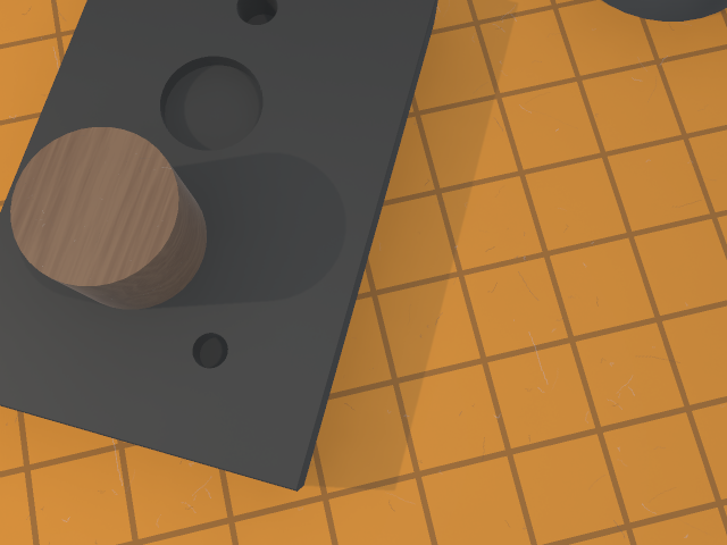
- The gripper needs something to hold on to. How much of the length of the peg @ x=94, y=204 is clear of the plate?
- 4.0 cm
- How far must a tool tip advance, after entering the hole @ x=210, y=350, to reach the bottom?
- 1.2 cm
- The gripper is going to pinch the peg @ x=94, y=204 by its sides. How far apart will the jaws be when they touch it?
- 5.2 cm
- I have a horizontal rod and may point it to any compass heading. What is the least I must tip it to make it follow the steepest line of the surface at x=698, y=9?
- 90°
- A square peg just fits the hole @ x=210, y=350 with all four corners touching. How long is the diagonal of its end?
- 1.3 cm
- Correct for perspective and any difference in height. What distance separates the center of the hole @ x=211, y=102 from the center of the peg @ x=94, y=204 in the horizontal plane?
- 6.0 cm
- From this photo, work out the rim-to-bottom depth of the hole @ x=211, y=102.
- 0.7 cm
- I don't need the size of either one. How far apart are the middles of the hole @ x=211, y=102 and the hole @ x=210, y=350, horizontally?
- 9.5 cm
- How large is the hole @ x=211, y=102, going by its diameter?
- 3.9 cm
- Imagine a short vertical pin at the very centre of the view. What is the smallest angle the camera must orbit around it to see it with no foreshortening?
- 77°
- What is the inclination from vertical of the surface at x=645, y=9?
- 0°
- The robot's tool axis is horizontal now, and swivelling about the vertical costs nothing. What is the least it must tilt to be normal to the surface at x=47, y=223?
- 90°
